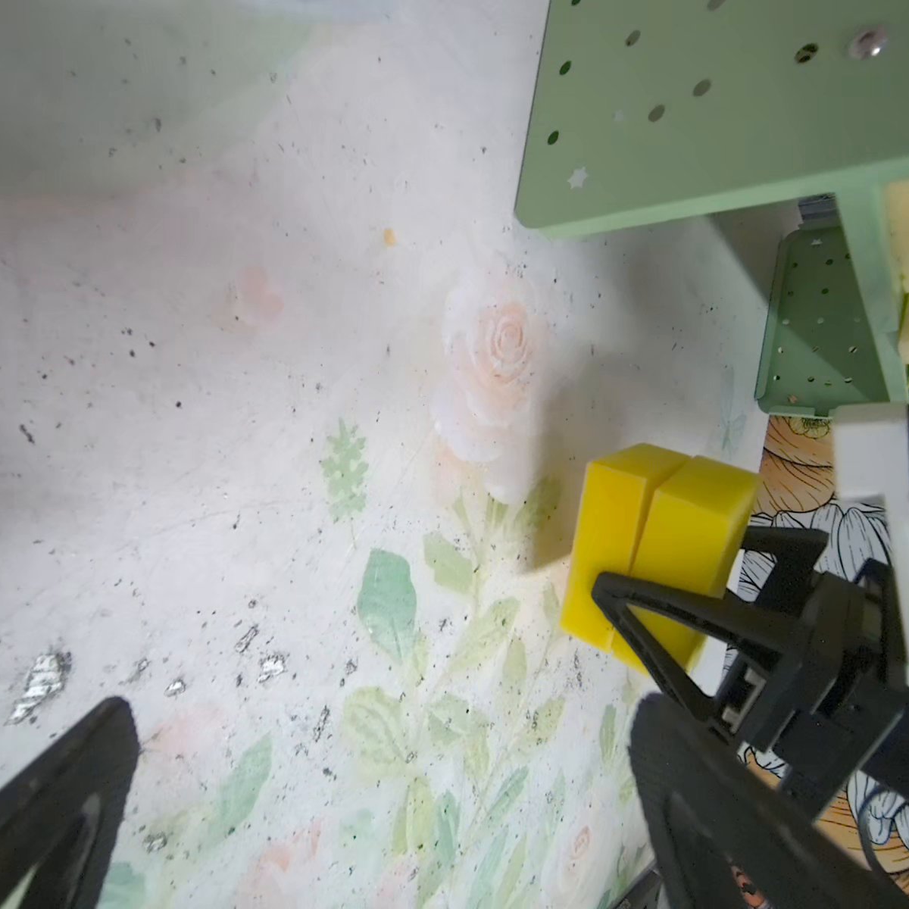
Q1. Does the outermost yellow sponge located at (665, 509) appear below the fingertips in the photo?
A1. no

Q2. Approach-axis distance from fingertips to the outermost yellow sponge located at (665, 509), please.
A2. 126 millimeters

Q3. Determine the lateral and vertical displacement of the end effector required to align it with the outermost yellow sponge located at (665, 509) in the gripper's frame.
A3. right by 125 millimeters, then down by 40 millimeters

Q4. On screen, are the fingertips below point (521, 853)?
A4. no

